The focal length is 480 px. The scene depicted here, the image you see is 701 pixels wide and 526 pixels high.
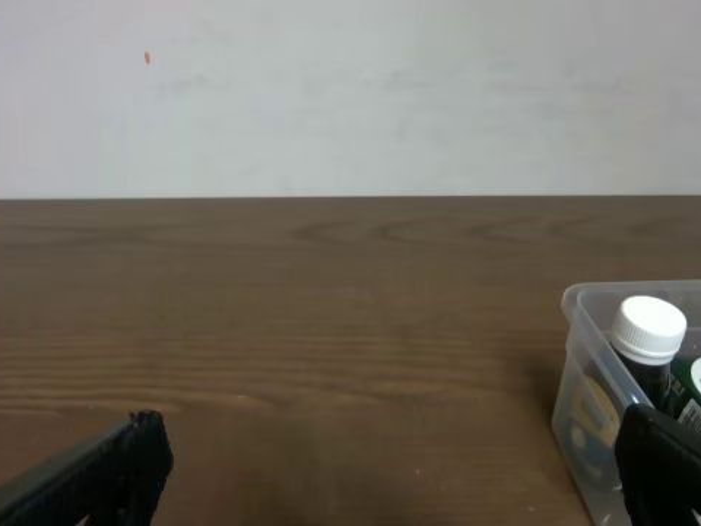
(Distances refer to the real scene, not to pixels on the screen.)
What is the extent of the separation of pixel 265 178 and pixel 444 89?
0.807ft

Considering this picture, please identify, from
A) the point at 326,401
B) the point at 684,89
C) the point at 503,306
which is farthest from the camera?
the point at 684,89

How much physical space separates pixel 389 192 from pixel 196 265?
0.264m

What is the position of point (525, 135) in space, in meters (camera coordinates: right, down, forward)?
(0.220, -0.160, 0.580)

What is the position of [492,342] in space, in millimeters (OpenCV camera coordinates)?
(115, 64, 374)

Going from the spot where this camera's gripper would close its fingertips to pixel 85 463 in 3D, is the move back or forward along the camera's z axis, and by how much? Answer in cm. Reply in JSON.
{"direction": "back", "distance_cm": 2.2}

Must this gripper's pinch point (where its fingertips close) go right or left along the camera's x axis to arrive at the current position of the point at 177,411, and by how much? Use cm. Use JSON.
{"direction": "left", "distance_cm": 11.9}

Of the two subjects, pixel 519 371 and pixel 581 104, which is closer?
pixel 519 371

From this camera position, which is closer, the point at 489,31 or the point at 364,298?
the point at 364,298

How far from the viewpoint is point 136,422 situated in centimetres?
8.8

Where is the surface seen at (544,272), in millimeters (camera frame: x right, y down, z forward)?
(195, 10, 465)

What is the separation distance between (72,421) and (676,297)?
386 millimetres

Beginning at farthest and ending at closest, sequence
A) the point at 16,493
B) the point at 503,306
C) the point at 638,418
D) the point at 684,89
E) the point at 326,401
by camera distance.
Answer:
1. the point at 684,89
2. the point at 503,306
3. the point at 326,401
4. the point at 638,418
5. the point at 16,493

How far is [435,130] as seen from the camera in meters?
0.578

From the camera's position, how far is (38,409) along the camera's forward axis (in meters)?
0.323

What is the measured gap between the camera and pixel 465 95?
55.6 centimetres

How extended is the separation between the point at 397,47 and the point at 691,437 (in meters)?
0.529

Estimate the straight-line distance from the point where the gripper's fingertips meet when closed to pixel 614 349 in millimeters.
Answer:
182

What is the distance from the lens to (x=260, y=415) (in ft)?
1.038

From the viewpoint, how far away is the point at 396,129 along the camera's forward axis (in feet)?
1.893

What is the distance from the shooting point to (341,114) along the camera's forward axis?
56.7 centimetres

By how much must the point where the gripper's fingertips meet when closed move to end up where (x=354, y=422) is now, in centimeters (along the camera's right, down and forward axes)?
(-0.2, 7.1, 21.5)

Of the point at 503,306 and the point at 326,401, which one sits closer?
the point at 326,401

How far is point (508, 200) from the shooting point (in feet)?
2.019

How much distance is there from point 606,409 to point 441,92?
16.89 inches

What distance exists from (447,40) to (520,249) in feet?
0.812

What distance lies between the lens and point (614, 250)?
0.502m
